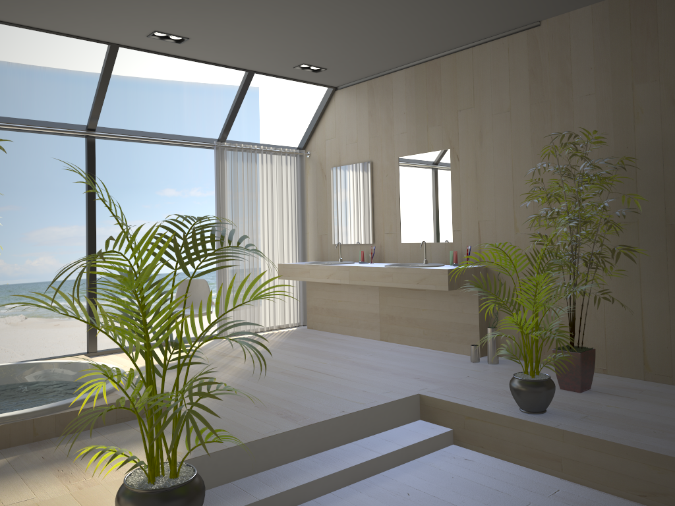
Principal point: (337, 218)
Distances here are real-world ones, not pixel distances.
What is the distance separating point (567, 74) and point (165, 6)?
121 inches

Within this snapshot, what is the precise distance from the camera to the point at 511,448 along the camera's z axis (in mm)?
3342

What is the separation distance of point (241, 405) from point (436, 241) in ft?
8.44

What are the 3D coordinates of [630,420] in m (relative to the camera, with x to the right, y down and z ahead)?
(1.63, 1.12, 3.24)

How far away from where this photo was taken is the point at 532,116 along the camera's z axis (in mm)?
4747

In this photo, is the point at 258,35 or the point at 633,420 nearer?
the point at 633,420

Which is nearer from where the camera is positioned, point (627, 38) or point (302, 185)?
point (627, 38)

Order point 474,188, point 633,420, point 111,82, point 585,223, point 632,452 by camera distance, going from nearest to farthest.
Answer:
point 632,452 < point 633,420 < point 585,223 < point 474,188 < point 111,82

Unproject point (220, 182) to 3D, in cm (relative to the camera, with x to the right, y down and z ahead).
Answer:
(-124, -37, 620)

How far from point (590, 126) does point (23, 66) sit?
14.3m

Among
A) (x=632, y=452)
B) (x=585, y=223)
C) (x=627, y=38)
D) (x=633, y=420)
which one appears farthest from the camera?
(x=627, y=38)

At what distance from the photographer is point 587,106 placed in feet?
14.4

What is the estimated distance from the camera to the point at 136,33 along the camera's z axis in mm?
4759

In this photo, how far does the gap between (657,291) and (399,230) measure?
8.07 ft

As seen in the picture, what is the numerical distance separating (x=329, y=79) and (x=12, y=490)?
4.80 meters

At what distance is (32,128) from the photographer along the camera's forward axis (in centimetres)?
504

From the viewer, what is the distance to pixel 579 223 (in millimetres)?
3774

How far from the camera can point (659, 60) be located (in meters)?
4.02

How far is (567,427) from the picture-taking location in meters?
3.13

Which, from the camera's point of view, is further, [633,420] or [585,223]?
[585,223]

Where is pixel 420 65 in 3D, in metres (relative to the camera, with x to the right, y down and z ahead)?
(0.81, -1.48, 5.66)

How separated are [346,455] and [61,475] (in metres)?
1.45

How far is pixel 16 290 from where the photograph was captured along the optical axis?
14.2 metres
